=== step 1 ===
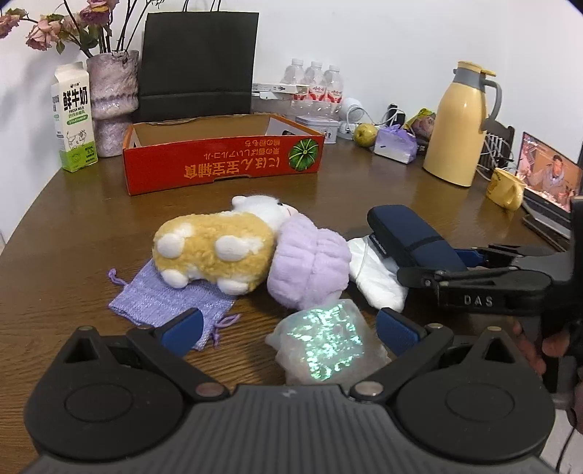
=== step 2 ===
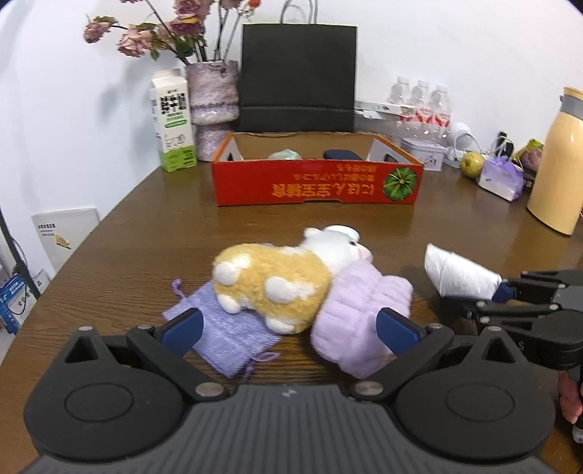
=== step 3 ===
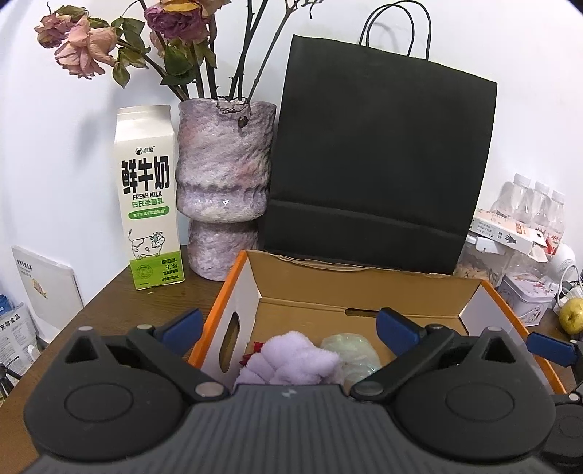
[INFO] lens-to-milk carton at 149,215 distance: 297 mm
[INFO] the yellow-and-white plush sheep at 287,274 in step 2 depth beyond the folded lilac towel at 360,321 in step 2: 28 mm
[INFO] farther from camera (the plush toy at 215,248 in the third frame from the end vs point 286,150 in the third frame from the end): Point 286,150 in the third frame from the end
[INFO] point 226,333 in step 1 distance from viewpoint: 185 mm
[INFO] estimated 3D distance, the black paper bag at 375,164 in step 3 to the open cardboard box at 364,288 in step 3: 149 mm
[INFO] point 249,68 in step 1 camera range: 516 mm
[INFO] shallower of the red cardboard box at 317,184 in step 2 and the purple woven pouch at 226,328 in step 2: The purple woven pouch
